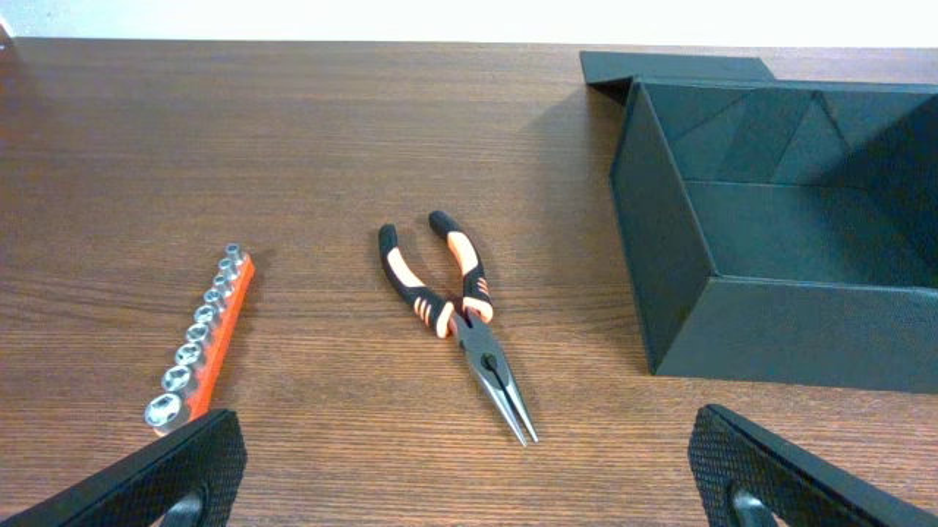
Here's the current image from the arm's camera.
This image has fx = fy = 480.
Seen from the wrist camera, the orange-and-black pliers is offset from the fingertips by 1.9cm left.
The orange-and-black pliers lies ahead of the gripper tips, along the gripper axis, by 15.5cm.
